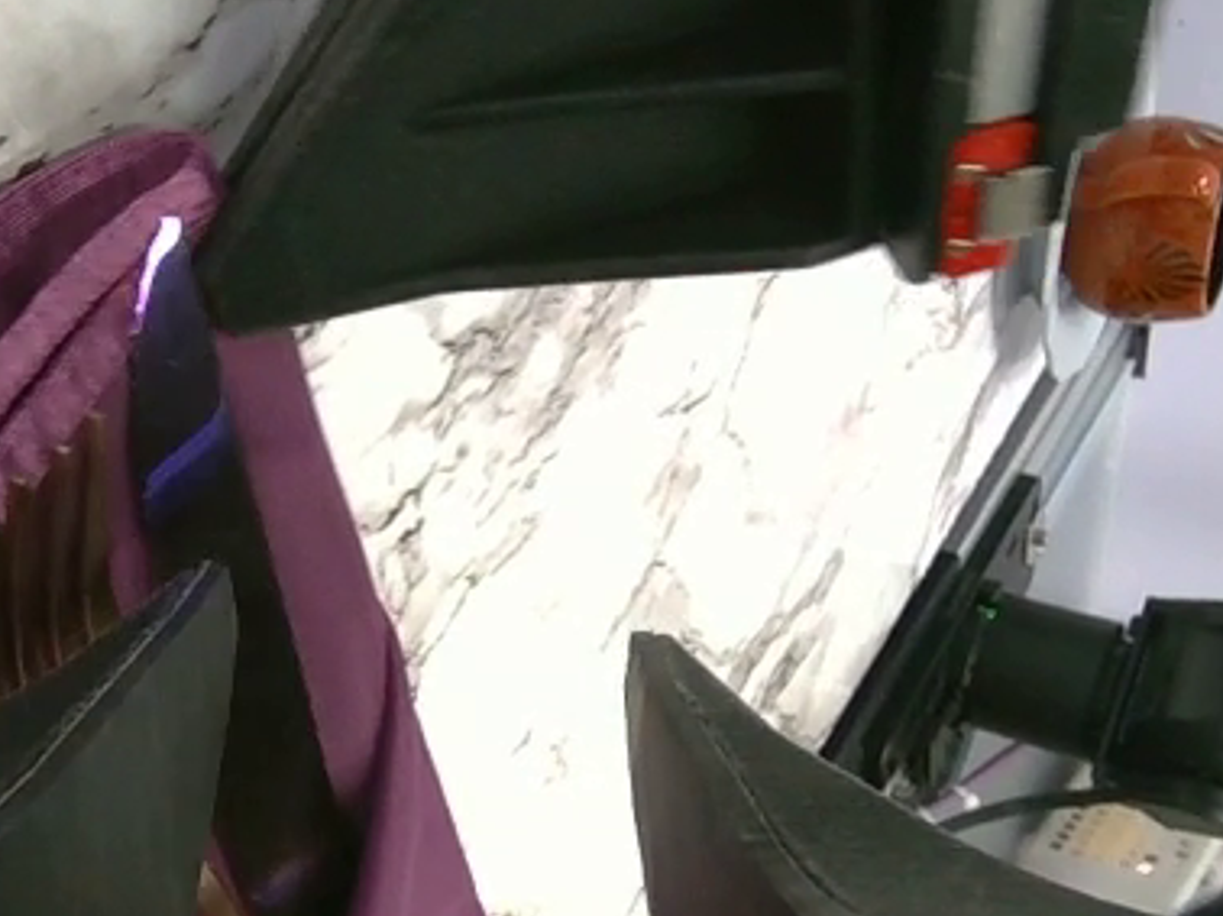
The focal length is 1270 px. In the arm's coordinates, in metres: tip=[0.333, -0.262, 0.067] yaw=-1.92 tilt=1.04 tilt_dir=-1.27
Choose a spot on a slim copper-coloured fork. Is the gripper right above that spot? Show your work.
Slim copper-coloured fork: at (40, 600)
Spot straight below the gripper: (225, 593)
Gap right in the picture ~ -0.028 m
Gap up in the picture ~ 0.009 m
Picture right, in the arm's axes = (cos(yaw), sin(yaw)) = (cos(-1.92), sin(-1.92)) = (-0.342, -0.940)
Picture up, in the arm's axes = (-sin(yaw), cos(yaw)) = (0.940, -0.342)
Move = gap right * picture right + gap up * picture up = -0.028 * (-0.342, -0.940) + 0.009 * (0.940, -0.342) = (0.018, 0.023) m
Target = tip + move = (0.333, -0.262) + (0.018, 0.023) = (0.351, -0.239) m
Distance to move = sqrt(0.018**2 + 0.023**2) = 0.029 m
Lined up (within 0.02 m)? 0.029 >= 0.02, so no
